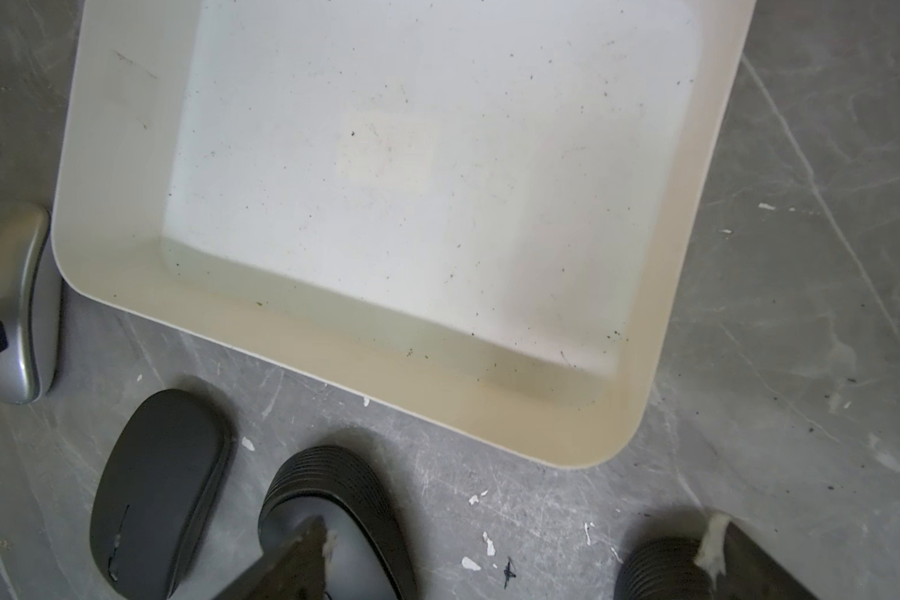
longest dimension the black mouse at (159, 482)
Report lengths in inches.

around 4.1in

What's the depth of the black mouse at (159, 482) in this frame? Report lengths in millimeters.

Somewhere near 201mm.

